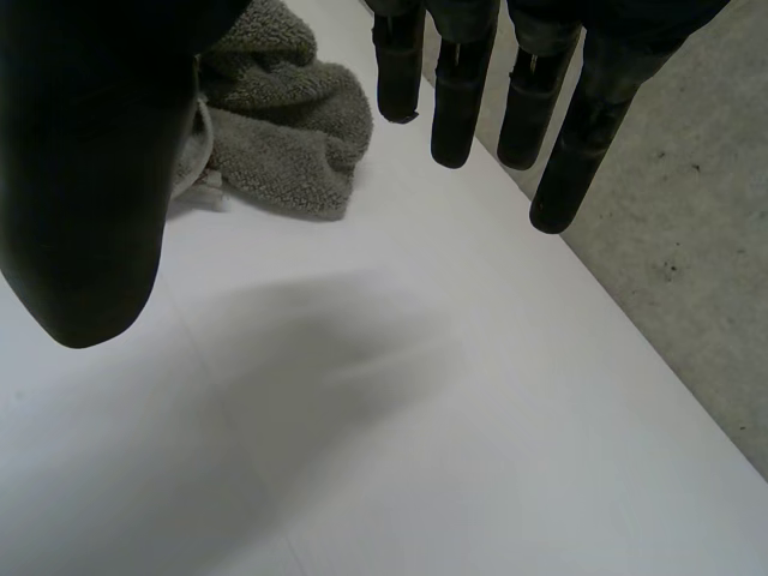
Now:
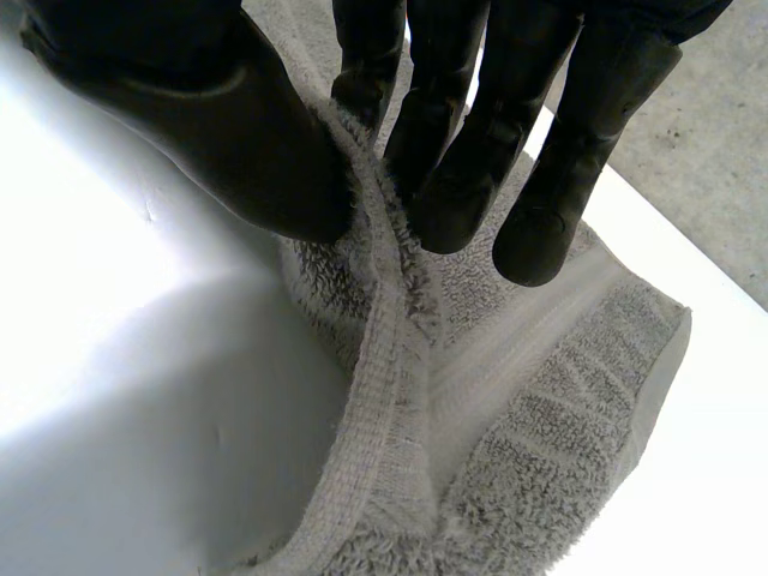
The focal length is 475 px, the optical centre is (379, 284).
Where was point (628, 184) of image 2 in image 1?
[619, 310]
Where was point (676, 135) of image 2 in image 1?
[672, 268]
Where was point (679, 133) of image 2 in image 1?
[676, 268]
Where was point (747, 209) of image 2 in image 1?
[740, 358]
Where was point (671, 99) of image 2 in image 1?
[669, 231]
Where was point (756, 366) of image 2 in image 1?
[740, 542]
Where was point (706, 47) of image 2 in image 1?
[708, 187]
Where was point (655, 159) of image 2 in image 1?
[650, 288]
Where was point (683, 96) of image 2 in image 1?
[682, 231]
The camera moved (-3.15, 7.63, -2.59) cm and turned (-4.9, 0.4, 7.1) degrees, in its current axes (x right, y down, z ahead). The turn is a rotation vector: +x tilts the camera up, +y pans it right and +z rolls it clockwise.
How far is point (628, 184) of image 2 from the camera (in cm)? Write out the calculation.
Match in image 1: (619, 310)
Lens distortion: small
Without the rotation = (619, 310) rotated by (4.9, -0.4, -7.1) degrees = (614, 240)
Disparity in y = 240 - 184 = 56 px
Pixels from centre = 240 - 284 = -44 px
Depth = (focal length * move down - pixels from centre * move ahead) / disparity = (475 * 7.63 - (-44) * (-2.59)) / 56 = (3624.25 - 113.96) / 56 = 3510.29 / 56 = 62.7 cm
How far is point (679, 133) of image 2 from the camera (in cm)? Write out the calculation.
Match in image 1: (676, 268)
Lens distortion: small
Without the rotation = (676, 268) rotated by (4.9, -0.4, -7.1) degrees = (668, 191)
Disparity in y = 191 - 133 = 58 px
Pixels from centre = 191 - 284 = -93 px
Depth = (focal length * move down - pixels from centre * move ahead) / disparity = (475 * 7.63 - (-93) * (-2.59)) / 58 = (3624.25 - 240.87) / 58 = 3383.38 / 58 = 58.3 cm
